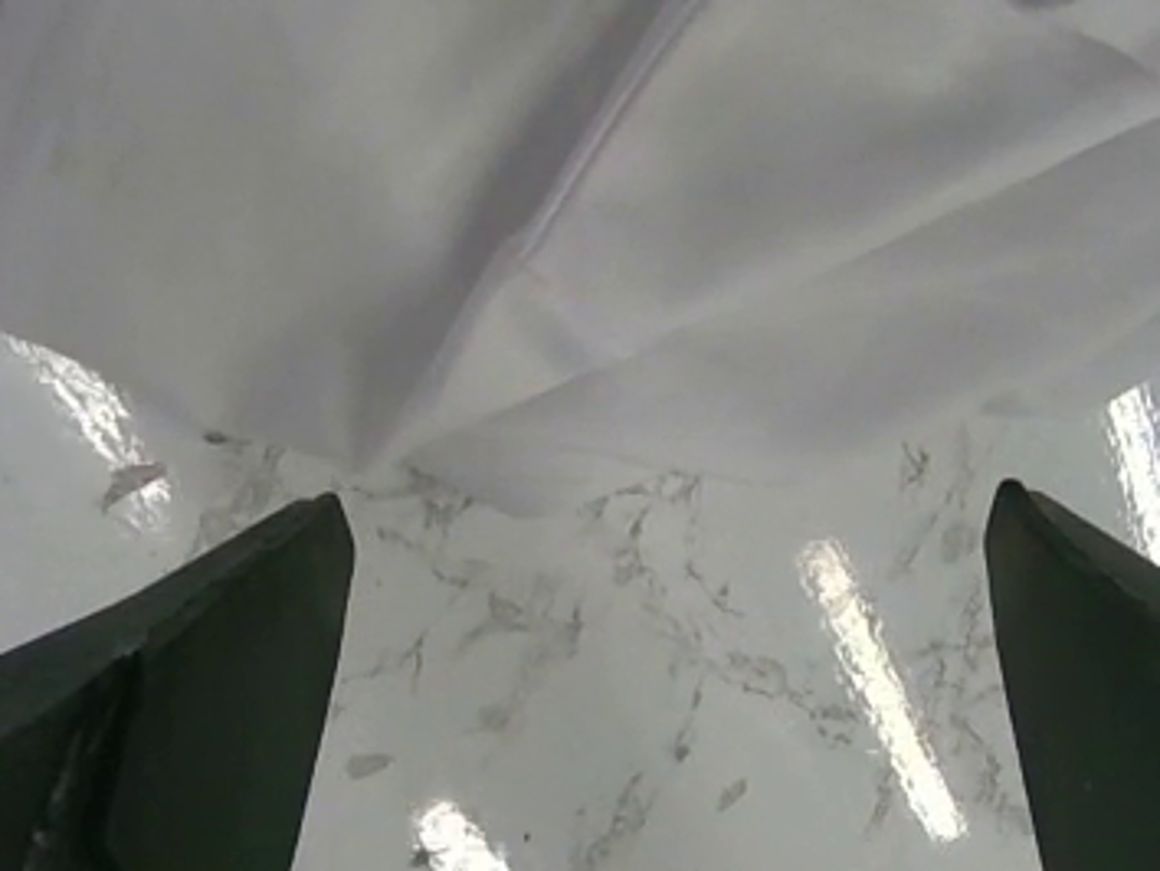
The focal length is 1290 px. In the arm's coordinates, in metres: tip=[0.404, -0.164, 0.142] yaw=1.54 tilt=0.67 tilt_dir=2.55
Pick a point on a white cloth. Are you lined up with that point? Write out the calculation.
White cloth: pixel (607, 27)
Spot straight below the gripper: (444, 289)
Gap right in the image ≈ 0.040 m
Gap up in the image ≈ 0.046 m
Image right, in the arm's axes = (cos(yaw), sin(yaw)) = (cos(1.54), sin(1.54)) = (0.031, 1.000)
Image up, in the arm's axes = (-sin(yaw), cos(yaw)) = (-1.000, 0.031)
Move = gap right · image right + gap up · image up = 0.040 · (0.031, 1.000) + 0.046 · (-1.000, 0.031) = (-0.045, 0.041) m
New position = tip + move = (0.404, -0.164) + (-0.045, 0.041) = (0.359, -0.123) m
Distance to move = √((-0.045)² + 0.041²) = 0.061 m
Lined up (within 0.02 m)? 0.061 ≥ 0.02, so no
